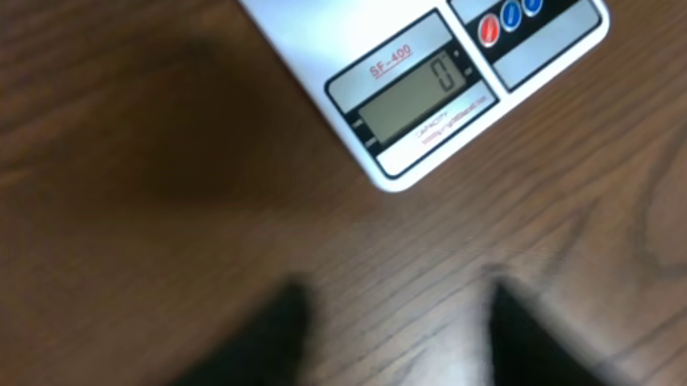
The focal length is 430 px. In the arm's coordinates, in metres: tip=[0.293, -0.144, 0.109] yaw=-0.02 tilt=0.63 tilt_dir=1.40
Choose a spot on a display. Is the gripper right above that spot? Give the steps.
Display: at (433, 82)
Where the gripper would land: (370, 256)
Error right in the picture ~ 0.026 m
Error up in the picture ~ 0.082 m
Picture right, in the arm's axes = (cos(yaw), sin(yaw)) = (cos(-0.02), sin(-0.02)) = (1.000, -0.020)
Picture up, in the arm's axes = (-sin(yaw), cos(yaw)) = (0.020, 1.000)
Move = error right * picture right + error up * picture up = 0.026 * (1.000, -0.020) + 0.082 * (0.020, 1.000) = (0.028, 0.081) m
Target = tip + move = (0.293, -0.144) + (0.028, 0.081) = (0.321, -0.063) m
Length of the move = sqrt(0.028**2 + 0.081**2) = 0.086 m
Lined up (within 0.02 m)? 0.086 >= 0.02, so no
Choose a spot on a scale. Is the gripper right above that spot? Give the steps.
Scale: at (421, 40)
Where the gripper would land: (370, 256)
Error right in the picture ~ 0.020 m
Error up in the picture ~ 0.101 m
Picture right, in the arm's axes = (cos(yaw), sin(yaw)) = (cos(-0.02), sin(-0.02)) = (1.000, -0.020)
Picture up, in the arm's axes = (-sin(yaw), cos(yaw)) = (0.020, 1.000)
Move = error right * picture right + error up * picture up = 0.020 * (1.000, -0.020) + 0.101 * (0.020, 1.000) = (0.022, 0.101) m
Target = tip + move = (0.293, -0.144) + (0.022, 0.101) = (0.315, -0.043) m
Length of the move = sqrt(0.022**2 + 0.101**2) = 0.103 m
Lined up (within 0.02 m)? 0.103 >= 0.02, so no
